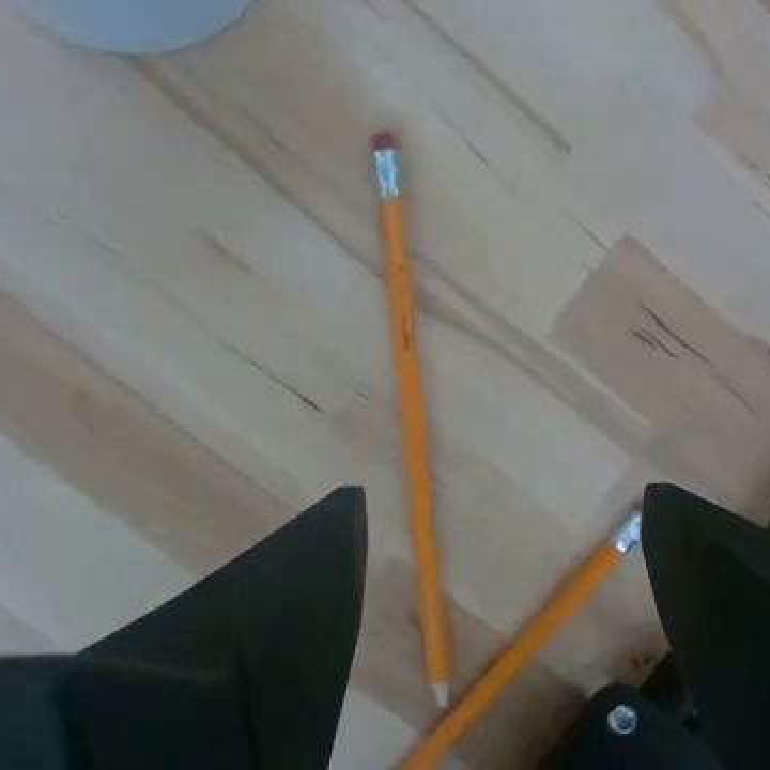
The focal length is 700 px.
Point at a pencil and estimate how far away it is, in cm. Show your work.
Position in the image: (381, 142)
Edge pixels: (383, 133), (442, 707)
Span in the image = √((442 − 383)² + (707 − 133)²) = 577 px
Real span ≈ 19.5 cm
Depth = focal length × real span ÷ span in the image = 700 × 19.5 ÷ 577 = 23.7 cm
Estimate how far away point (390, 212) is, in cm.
22.2
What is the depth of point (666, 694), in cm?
24.4
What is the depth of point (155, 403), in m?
0.22
